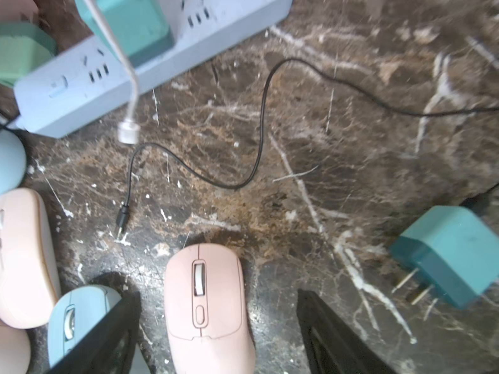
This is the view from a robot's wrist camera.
Is the teal charger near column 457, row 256 to the left or right of the pink wireless mouse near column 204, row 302 in the image? Right
Is 2 cm forward too short, in the sense that the gripper's fingertips would stop short of the pink wireless mouse? Yes
